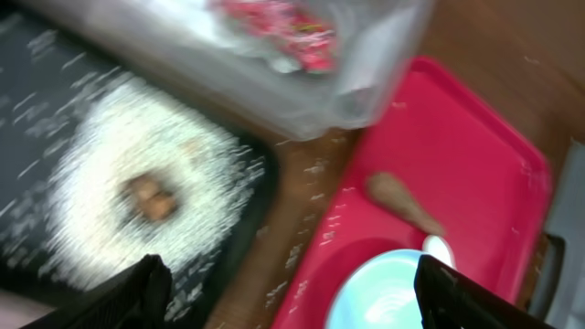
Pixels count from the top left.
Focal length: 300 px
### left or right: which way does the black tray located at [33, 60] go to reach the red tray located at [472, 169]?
right

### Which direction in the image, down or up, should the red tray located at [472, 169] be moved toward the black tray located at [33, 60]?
up

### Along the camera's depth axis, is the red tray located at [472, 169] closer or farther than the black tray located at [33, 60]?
farther

